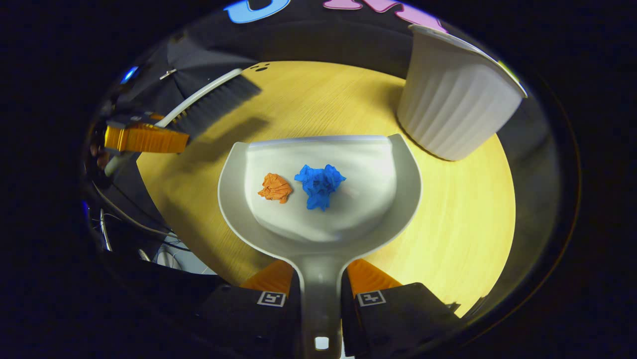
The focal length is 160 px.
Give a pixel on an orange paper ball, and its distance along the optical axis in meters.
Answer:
(275, 187), 0.173 meters

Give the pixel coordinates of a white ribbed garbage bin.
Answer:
(453,104)

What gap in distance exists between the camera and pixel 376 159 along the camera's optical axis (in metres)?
0.180

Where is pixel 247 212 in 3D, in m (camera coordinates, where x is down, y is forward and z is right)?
(0.036, 0.159, -0.079)

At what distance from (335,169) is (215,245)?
0.193m

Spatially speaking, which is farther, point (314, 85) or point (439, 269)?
point (314, 85)

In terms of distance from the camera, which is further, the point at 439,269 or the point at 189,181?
the point at 189,181

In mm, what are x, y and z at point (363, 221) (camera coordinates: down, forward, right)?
(45, 157, 45)

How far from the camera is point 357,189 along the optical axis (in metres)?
0.173

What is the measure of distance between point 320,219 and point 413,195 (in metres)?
0.099

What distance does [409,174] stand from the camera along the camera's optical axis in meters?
0.150

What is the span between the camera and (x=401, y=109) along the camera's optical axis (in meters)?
0.206

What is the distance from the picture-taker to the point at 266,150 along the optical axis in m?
0.188

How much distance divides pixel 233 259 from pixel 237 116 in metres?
0.294

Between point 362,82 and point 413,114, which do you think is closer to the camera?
point 413,114

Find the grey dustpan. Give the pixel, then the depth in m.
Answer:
(318,224), 0.160 m

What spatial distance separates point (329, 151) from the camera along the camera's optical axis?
7.29 inches

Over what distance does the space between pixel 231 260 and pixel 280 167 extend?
5.92 inches

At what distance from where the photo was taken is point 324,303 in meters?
0.074

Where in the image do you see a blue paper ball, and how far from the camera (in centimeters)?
[318,185], 16.8 centimeters

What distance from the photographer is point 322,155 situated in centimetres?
18.5
